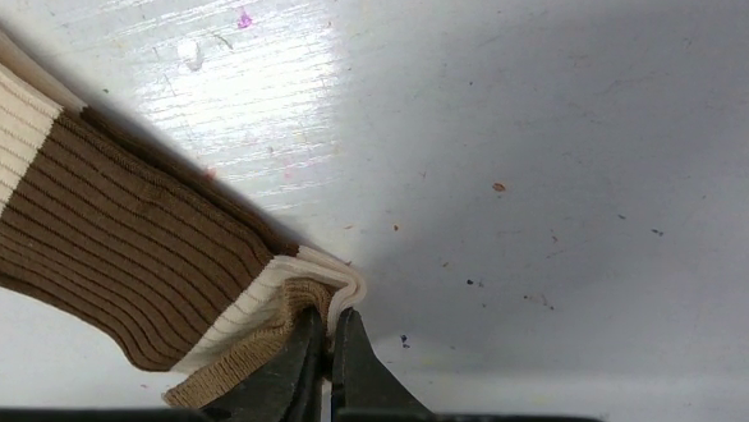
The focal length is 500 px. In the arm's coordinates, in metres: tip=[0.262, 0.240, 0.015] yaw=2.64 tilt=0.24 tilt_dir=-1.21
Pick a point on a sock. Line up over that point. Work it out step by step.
Sock: at (46, 210)
Spot straight below the gripper: (337, 304)
Gap right in the image ≈ -0.083 m
Gap up in the image ≈ 0.030 m
Image right, in the arm's axes = (cos(yaw), sin(yaw)) = (cos(2.64), sin(2.64)) = (-0.877, 0.481)
Image up, in the arm's axes = (-sin(yaw), cos(yaw)) = (-0.481, -0.877)
Move = gap right × image right + gap up × image up = -0.083 × (-0.877, 0.481) + 0.030 × (-0.481, -0.877) = (0.058, -0.066) m
New position = tip + move = (0.262, 0.240) + (0.058, -0.066) = (0.320, 0.174) m
Distance to move = √(0.058² + (-0.066)²) = 0.088 m
Already lined up (within 0.02 m)? 0.088 ≥ 0.02, so no
